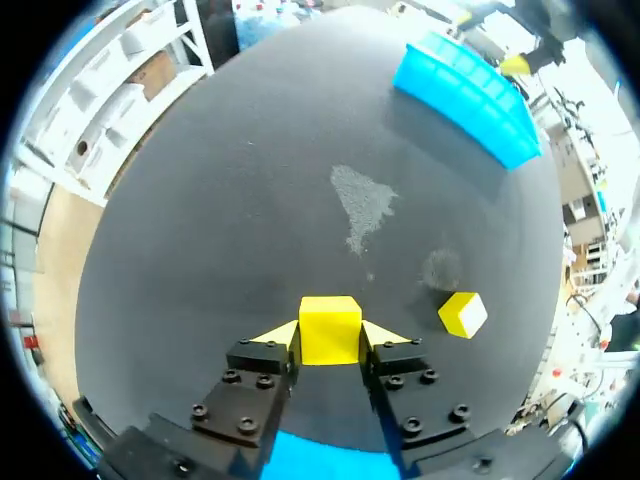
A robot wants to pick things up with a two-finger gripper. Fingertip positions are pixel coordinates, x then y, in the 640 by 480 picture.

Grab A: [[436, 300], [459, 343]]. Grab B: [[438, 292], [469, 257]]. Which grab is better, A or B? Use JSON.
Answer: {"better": "A", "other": "misses"}

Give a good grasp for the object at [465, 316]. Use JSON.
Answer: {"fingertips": [[442, 345], [465, 280]]}

